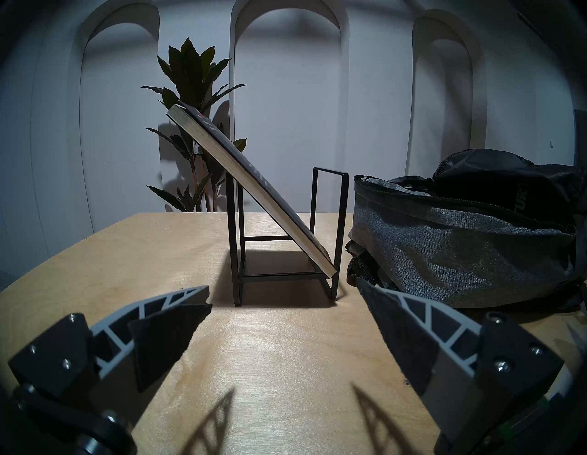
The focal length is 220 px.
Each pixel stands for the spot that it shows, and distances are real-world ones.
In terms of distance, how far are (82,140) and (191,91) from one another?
120.3 centimetres

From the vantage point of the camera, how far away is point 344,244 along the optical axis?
41.1 cm

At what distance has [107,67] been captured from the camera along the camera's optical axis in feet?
4.414

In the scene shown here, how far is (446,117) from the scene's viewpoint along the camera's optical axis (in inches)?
67.72

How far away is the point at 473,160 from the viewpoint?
1.128ft

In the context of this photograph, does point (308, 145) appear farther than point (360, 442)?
Yes

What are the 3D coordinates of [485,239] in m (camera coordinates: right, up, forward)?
(0.180, -0.012, 0.180)

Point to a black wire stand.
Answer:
[340,235]

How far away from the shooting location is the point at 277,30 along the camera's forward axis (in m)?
1.434

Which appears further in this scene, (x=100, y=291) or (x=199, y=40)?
(x=199, y=40)

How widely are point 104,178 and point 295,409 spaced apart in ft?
7.054

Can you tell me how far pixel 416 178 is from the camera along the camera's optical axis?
40.1 centimetres

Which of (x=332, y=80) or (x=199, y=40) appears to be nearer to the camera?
(x=199, y=40)

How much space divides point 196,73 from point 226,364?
1378mm

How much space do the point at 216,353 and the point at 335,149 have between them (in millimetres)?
1759

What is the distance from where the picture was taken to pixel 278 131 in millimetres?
1656

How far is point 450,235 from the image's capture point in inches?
7.72

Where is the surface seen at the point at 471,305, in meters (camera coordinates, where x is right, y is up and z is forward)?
(0.185, -0.081, 0.198)
